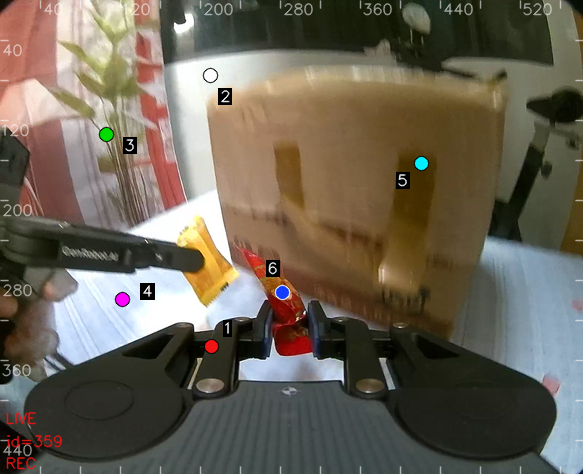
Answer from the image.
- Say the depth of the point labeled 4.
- 32.3 cm
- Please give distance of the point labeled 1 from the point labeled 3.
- 75.5 cm
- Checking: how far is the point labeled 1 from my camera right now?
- 7.7 cm
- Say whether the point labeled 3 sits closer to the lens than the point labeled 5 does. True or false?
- false
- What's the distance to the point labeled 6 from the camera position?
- 13.1 cm
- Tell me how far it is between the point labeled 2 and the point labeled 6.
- 122.0 cm
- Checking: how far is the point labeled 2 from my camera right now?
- 101.3 cm
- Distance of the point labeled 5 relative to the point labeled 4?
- 38.5 cm
